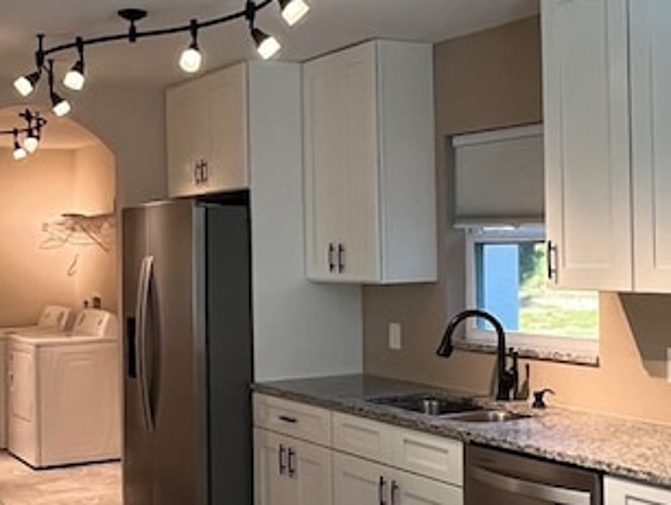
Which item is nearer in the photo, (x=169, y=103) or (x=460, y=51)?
(x=460, y=51)

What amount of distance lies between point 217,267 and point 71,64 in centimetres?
117

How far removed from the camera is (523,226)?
417cm

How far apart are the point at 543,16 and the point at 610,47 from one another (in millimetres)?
321

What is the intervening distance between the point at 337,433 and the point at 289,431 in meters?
0.41

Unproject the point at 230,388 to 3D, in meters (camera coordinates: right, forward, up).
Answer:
(-0.50, 4.74, -0.64)

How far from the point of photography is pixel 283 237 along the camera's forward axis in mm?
4888

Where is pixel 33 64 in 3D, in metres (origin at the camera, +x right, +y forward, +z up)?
(-1.43, 4.66, 0.89)

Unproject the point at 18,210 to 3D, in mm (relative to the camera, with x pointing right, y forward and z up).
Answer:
(-2662, 8246, 350)

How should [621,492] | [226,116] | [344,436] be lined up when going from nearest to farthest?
[621,492] < [344,436] < [226,116]

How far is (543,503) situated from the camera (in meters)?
3.10

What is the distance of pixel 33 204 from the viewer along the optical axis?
8.30 meters

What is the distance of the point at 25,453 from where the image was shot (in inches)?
278

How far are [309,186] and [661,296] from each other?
1902 millimetres

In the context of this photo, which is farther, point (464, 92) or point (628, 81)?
point (464, 92)

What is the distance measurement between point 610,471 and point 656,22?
1.33 meters

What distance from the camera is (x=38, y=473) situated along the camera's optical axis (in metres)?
6.76

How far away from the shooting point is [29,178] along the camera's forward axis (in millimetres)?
8309

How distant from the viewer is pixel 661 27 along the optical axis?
310cm

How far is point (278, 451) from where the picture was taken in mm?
4583

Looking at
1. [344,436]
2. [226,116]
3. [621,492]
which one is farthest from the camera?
[226,116]

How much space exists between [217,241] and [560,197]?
1.81m

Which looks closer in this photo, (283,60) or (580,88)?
(580,88)
